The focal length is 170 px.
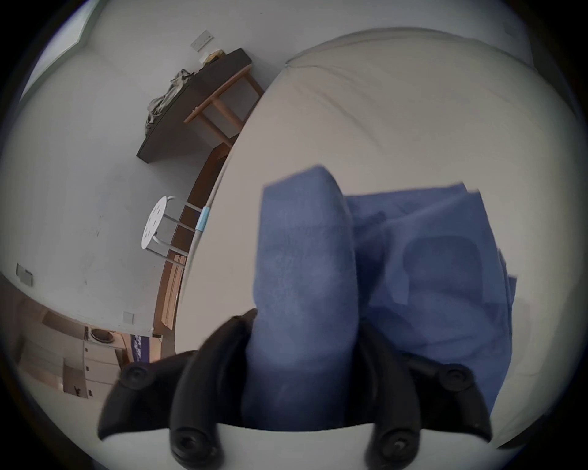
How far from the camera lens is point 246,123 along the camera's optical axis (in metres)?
0.41

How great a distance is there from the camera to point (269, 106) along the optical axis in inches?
15.11

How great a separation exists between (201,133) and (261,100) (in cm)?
144.9

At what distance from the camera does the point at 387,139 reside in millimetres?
178

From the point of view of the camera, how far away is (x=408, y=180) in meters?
0.15

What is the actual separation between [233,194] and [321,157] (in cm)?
16.3

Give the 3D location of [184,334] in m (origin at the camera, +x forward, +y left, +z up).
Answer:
(0.225, 0.186, -0.167)

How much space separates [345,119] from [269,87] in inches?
18.59

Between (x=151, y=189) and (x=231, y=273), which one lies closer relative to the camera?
(x=231, y=273)

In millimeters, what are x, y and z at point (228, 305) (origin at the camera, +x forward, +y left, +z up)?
(202, 85, -89)

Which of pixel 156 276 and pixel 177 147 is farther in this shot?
pixel 177 147

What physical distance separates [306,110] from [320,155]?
15.8cm

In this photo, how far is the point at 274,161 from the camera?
10.39 inches

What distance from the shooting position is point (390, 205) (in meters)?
0.15

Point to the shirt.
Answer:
[305, 285]

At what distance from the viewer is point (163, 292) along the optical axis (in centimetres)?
112.5

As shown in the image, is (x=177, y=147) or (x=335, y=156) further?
(x=177, y=147)

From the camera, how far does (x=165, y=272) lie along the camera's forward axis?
1.16 metres
